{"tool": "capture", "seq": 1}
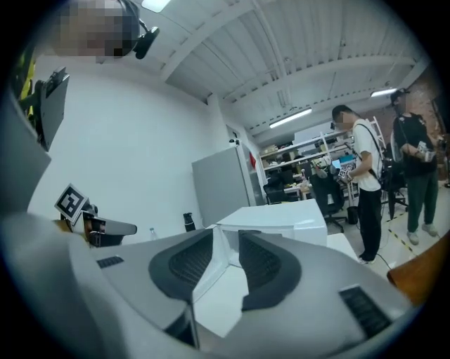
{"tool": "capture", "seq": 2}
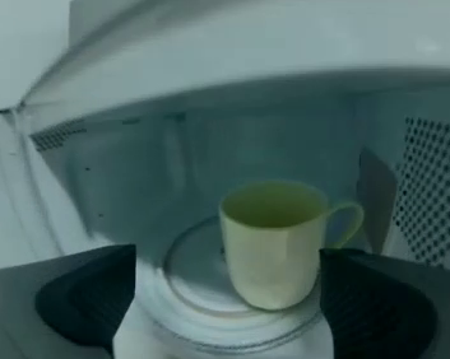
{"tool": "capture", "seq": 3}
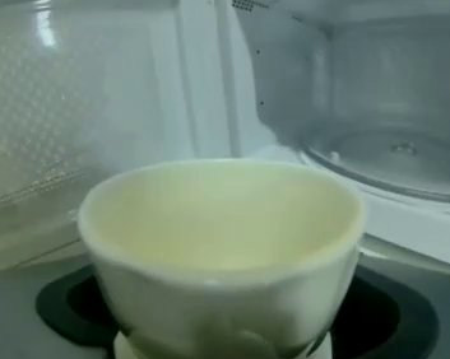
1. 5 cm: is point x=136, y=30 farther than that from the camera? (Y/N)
Y
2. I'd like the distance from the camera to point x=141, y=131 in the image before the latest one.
about 26.8 cm
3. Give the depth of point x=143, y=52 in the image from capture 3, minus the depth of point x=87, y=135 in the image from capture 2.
-6.5 cm
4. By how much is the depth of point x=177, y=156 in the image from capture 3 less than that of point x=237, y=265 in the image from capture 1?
26.9 cm
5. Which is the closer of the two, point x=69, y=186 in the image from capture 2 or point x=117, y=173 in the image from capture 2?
point x=69, y=186 in the image from capture 2
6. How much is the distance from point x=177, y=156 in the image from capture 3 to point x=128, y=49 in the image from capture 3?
about 9.8 cm
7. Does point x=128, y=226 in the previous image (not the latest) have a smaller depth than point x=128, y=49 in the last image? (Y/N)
N
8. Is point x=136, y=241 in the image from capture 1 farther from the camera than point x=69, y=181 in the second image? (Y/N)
Y
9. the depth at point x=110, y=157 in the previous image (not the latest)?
about 23.0 cm
